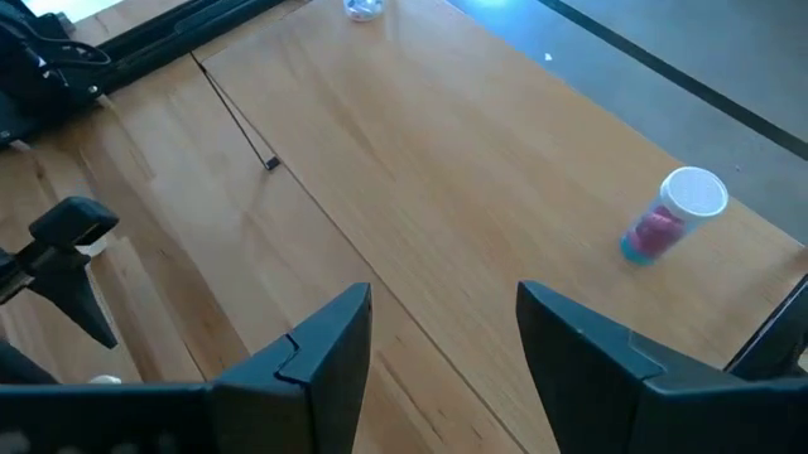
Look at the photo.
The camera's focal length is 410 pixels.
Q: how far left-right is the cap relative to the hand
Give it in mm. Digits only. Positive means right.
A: 119
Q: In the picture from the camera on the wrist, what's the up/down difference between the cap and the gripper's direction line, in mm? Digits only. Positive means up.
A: 4
